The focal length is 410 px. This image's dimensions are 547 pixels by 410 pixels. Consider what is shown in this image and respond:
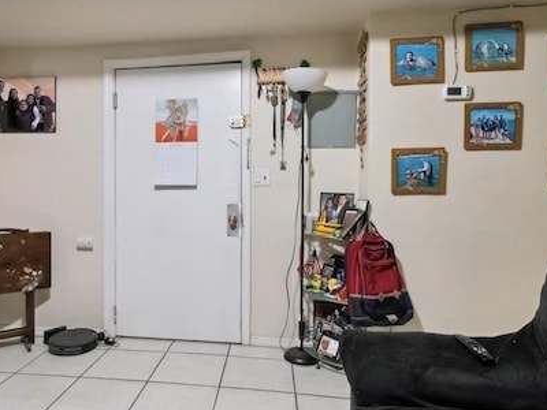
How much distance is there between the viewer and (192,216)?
2.79 m

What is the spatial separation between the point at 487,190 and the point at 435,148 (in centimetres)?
36

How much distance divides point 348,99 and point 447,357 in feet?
6.08

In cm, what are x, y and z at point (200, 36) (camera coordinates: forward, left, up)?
(267, 50, 115)

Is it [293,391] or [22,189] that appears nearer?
[293,391]

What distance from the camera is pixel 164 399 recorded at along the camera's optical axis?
2.06 metres

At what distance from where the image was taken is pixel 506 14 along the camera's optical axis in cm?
241

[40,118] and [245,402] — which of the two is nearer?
[245,402]

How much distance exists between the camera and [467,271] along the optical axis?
248cm

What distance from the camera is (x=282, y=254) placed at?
2.82 m

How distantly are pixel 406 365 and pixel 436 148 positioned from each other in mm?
1496

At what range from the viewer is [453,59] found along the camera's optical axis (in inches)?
95.2

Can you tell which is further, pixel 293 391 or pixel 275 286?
pixel 275 286

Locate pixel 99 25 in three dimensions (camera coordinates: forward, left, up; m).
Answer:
(2.38, 1.10, 1.13)

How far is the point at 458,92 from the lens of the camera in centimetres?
240

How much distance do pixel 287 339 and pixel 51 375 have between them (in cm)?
150

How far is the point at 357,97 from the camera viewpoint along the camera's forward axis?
9.06 ft

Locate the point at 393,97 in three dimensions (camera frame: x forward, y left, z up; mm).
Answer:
(2422, -662, 616)

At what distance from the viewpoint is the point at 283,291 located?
2.83 metres

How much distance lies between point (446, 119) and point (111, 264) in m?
2.33

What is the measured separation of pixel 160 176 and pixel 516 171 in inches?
83.8
